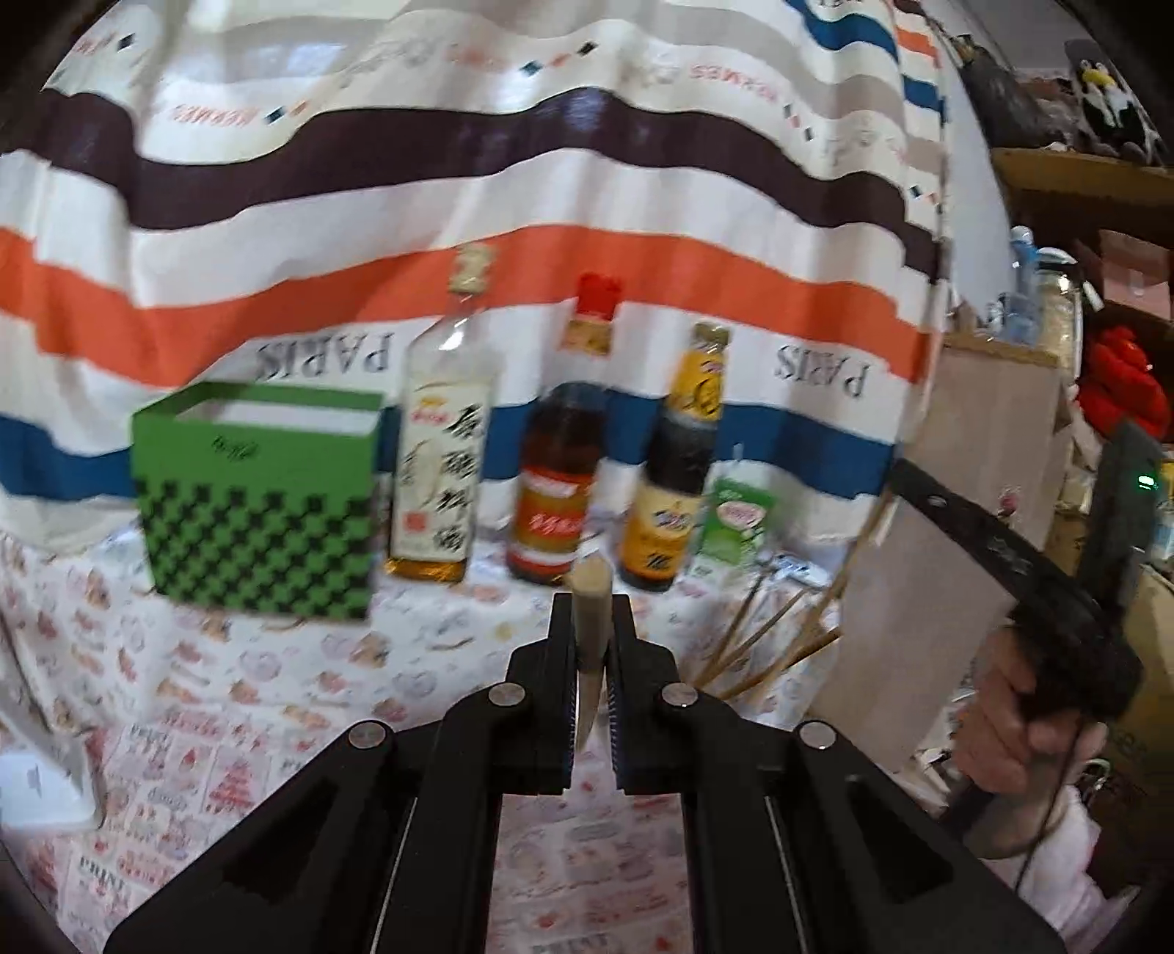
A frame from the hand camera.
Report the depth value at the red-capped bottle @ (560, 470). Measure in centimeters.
34.3 centimeters
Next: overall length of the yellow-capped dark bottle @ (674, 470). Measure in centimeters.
23.8 centimeters
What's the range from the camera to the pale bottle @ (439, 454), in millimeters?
302 millimeters
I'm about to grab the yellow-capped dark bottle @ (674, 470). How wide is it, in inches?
2.2 inches
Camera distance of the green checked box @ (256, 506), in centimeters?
21.6 centimeters
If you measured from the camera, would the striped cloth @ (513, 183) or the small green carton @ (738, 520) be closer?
The striped cloth
